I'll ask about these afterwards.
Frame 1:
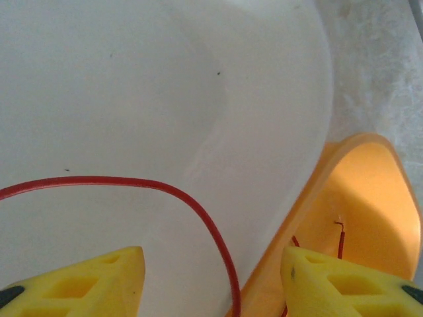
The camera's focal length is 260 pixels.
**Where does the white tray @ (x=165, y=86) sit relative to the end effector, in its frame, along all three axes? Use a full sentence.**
To bring the fingertips to the white tray @ (x=165, y=86), the gripper must move 2.4 cm left, 4.9 cm up and 7.0 cm forward.

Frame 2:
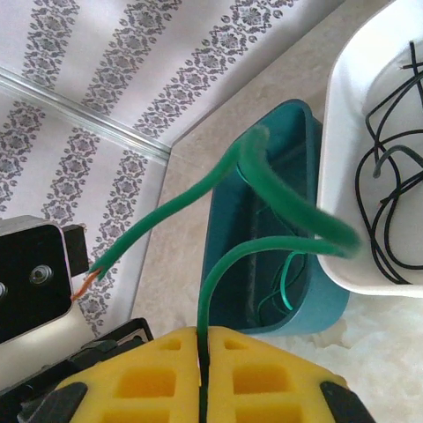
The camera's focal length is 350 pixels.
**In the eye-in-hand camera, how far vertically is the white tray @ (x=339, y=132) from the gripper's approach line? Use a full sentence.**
According to the wrist camera, the white tray @ (x=339, y=132) sits relative to the claw's center line at 0.5 cm up.

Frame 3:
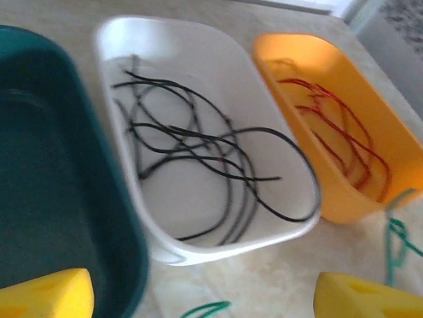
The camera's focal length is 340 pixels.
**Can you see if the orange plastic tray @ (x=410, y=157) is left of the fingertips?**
no

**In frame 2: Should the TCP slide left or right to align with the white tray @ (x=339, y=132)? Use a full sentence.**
Measured against the claw, the white tray @ (x=339, y=132) lies right.

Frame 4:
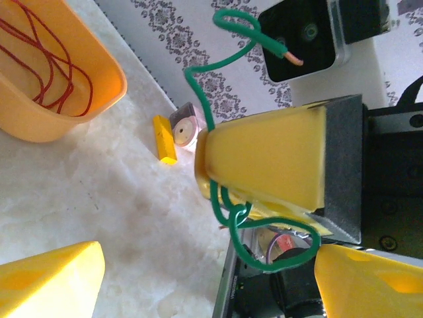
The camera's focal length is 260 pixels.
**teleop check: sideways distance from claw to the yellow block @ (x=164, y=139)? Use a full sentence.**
The left/right gap between the gripper fingers and the yellow block @ (x=164, y=139) measures 7.6 cm left.

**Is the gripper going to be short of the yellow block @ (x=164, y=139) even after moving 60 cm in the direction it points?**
no

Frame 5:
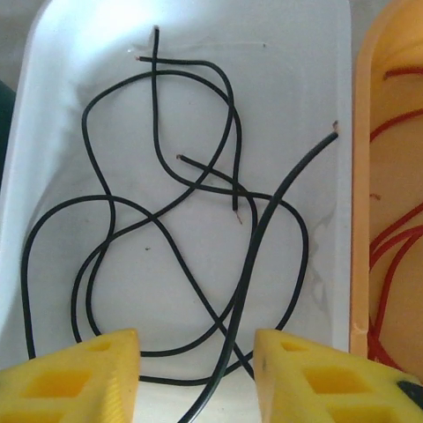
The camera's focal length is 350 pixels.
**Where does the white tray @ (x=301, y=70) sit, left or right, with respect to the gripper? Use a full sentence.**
To reach the white tray @ (x=301, y=70), the hand has to go right.

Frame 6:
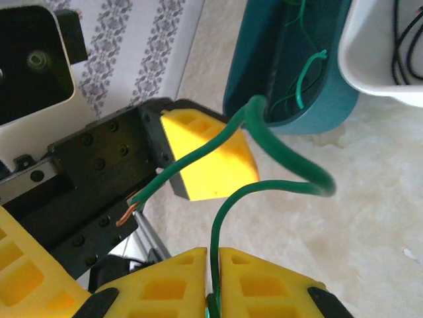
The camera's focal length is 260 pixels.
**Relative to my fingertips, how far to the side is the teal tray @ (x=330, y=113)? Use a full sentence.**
The off-center distance of the teal tray @ (x=330, y=113) from the gripper centerline is 10.7 cm right.

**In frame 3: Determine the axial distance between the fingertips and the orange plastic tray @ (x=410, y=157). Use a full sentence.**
Depth-wise, along the approach, the orange plastic tray @ (x=410, y=157) lies in front of the fingers by 29.5 cm.

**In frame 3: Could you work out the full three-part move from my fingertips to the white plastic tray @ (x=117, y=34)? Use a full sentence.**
For the jaws to reach the white plastic tray @ (x=117, y=34), they need to travel 8.3 cm left, 4.3 cm up and 27.5 cm forward.

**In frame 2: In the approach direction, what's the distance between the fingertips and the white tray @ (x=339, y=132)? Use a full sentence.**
The forward offset of the white tray @ (x=339, y=132) from the gripper's fingertips along the approach axis is 23.9 cm.

